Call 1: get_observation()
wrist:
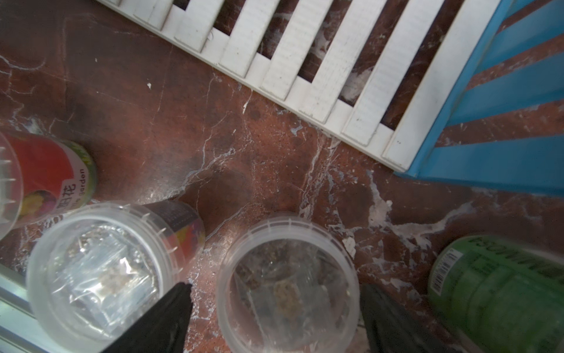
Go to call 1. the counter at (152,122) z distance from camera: 6.0 inches
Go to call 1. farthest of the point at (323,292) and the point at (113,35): the point at (113,35)
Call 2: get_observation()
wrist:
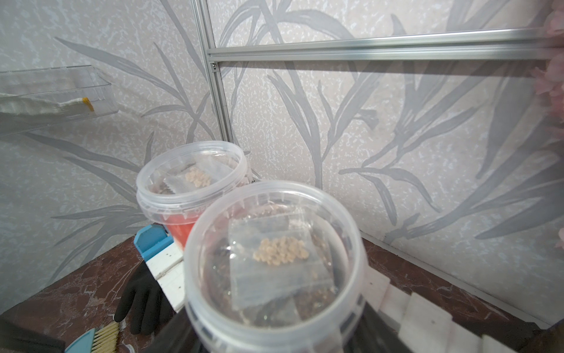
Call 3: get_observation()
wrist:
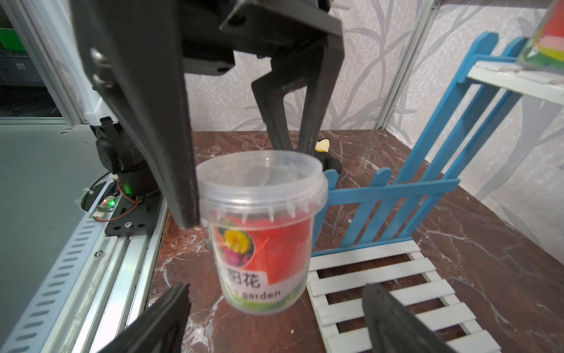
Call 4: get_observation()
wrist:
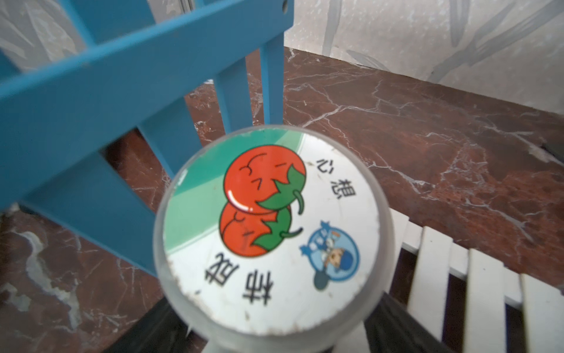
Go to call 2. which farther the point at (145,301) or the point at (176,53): the point at (176,53)
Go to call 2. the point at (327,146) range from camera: 19.8 inches
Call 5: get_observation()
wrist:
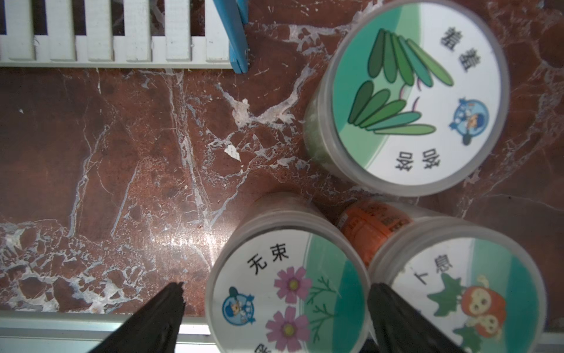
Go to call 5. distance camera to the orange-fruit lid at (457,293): 3.8 inches
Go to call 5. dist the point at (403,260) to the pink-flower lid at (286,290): 2.3 inches
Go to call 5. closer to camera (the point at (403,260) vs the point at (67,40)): the point at (403,260)
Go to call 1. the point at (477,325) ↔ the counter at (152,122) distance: 9.8 inches
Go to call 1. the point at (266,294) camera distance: 3.8 inches
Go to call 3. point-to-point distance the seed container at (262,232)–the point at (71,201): 18.1 inches
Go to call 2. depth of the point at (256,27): 19.3 inches
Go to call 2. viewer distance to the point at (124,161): 22.0 inches
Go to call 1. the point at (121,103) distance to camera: 6.0 inches
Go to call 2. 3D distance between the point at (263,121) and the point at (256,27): 8.9 inches
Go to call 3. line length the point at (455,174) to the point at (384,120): 22.7 inches
